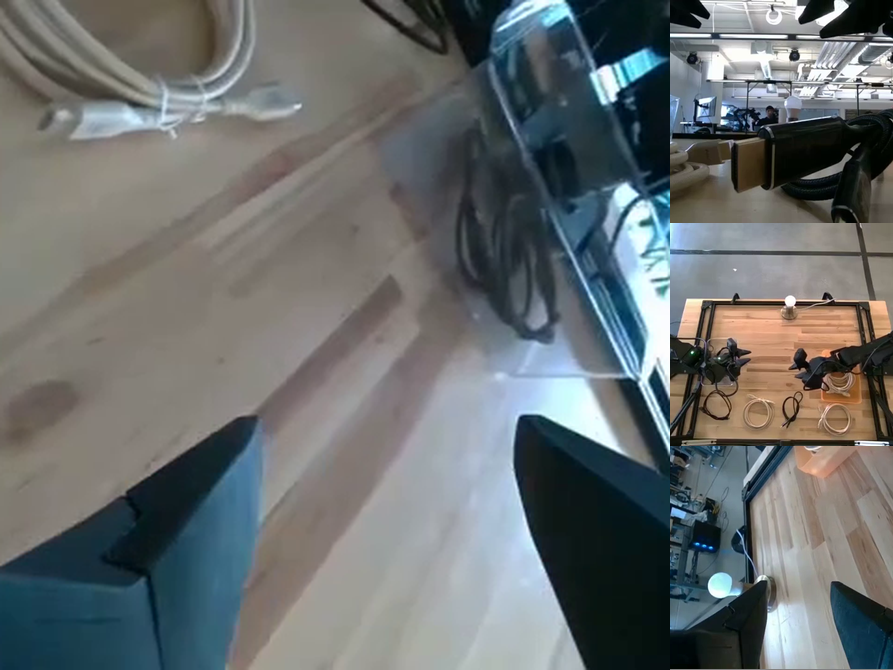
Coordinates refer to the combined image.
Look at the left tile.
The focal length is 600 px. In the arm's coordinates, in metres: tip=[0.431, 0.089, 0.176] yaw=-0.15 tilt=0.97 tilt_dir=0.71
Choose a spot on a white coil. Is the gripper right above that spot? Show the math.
White coil: at (143, 83)
Spot straight below the gripper: (49, 485)
Offset right in the image ~ 0.004 m
Offset up in the image ~ 0.175 m
Image right, in the arm's axes = (cos(yaw), sin(yaw)) = (cos(-0.15), sin(-0.15)) = (0.989, -0.149)
Image up, in the arm's axes = (-sin(yaw), cos(yaw)) = (0.149, 0.989)
Move = offset right * image right + offset up * image up = 0.004 * (0.989, -0.149) + 0.175 * (0.149, 0.989) = (0.030, 0.172) m
New position = tip + move = (0.431, 0.089) + (0.030, 0.172) = (0.461, 0.261) m
Length of the move = sqrt(0.030**2 + 0.172**2) = 0.175 m
Lined up (within 0.02 m)? 0.175 >= 0.02, so no
